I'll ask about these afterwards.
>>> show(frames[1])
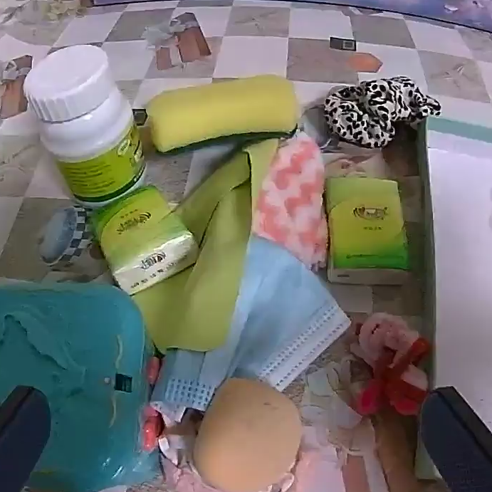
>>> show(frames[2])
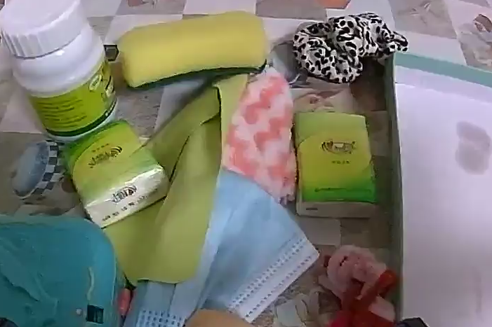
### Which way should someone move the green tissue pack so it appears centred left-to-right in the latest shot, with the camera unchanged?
left

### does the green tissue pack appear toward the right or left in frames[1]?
right

